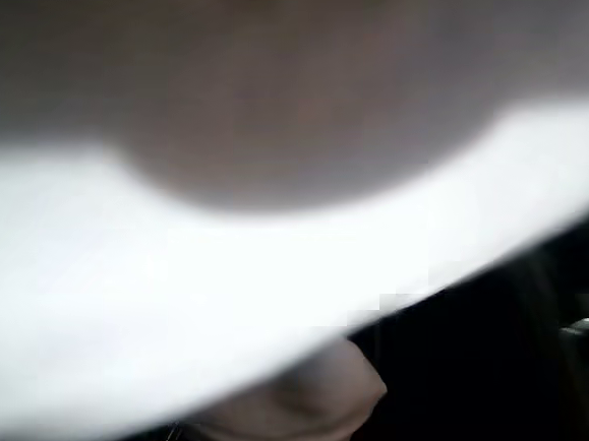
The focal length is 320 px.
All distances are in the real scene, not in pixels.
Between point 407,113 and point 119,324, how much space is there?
0.08 metres

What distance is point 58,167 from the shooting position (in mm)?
48

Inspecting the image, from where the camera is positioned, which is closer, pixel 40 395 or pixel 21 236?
pixel 21 236

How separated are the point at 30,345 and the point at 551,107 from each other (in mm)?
123

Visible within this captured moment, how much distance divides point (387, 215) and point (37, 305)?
7.7 cm

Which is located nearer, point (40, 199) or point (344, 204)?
point (40, 199)

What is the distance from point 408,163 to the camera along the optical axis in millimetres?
76

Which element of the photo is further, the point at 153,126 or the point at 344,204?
the point at 344,204

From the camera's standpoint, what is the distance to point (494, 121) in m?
0.07

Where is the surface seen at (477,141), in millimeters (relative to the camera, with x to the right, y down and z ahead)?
(43, -18, 78)

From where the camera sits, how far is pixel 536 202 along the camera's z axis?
0.283 feet

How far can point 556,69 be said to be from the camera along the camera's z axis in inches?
2.67

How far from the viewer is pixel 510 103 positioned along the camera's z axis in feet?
0.24

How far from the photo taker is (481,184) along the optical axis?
8.1cm

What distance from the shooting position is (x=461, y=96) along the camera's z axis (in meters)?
0.07

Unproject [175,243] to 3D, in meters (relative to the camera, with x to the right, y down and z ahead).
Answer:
(-0.023, 0.004, 0.062)

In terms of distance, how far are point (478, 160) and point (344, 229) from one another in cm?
3.7

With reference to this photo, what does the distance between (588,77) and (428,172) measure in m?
0.04

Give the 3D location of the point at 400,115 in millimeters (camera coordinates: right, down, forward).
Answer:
(22, -22, 69)

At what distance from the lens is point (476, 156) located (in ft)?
0.26
